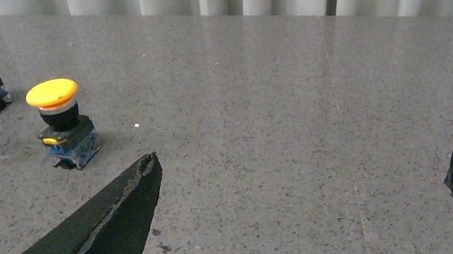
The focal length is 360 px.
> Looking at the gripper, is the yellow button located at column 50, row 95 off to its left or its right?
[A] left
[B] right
[A]
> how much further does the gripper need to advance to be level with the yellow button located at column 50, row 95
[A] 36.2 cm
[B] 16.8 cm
[B]
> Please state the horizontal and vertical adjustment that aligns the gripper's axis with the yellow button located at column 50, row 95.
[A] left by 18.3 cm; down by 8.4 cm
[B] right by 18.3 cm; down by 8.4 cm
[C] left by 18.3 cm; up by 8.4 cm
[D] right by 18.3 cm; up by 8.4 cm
[A]
